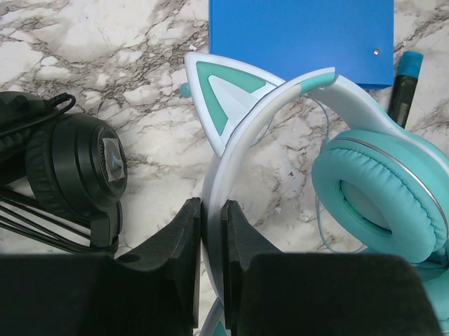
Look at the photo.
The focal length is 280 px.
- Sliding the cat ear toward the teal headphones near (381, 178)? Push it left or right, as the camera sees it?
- right
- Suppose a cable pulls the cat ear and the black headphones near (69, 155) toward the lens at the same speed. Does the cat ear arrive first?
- yes
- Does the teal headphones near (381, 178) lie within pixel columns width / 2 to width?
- yes
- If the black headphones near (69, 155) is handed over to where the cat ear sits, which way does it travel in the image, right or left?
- right
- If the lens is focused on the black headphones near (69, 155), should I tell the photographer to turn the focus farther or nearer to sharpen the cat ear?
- nearer
